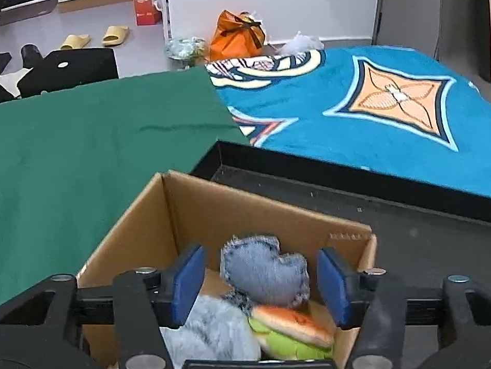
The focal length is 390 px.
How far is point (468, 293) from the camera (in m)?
0.079
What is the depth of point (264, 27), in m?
1.587
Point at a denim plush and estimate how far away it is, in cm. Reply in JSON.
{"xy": [265, 272], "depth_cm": 25.1}
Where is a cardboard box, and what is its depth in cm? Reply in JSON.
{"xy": [141, 218], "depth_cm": 24.5}
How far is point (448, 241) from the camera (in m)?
0.328
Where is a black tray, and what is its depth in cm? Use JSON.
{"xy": [456, 229], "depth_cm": 33.7}
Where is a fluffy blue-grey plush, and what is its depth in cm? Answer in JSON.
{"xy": [208, 332], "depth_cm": 20.2}
